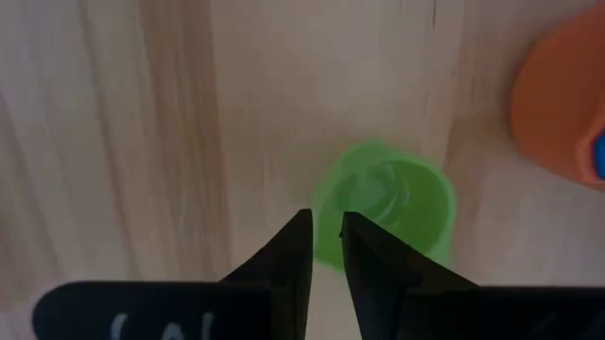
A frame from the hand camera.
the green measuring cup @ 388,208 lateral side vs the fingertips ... Right.
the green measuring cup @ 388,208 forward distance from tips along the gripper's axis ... 4.0 cm.
